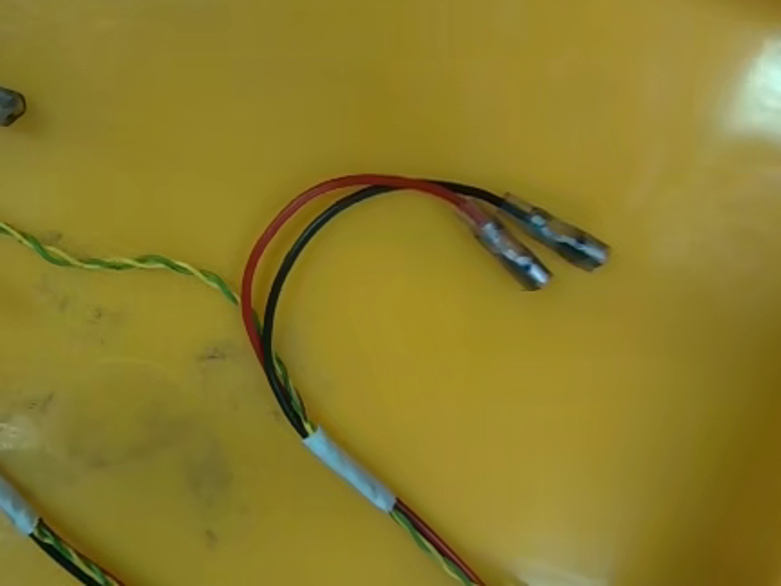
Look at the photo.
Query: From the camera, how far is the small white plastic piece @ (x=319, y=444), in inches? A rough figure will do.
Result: 6 in
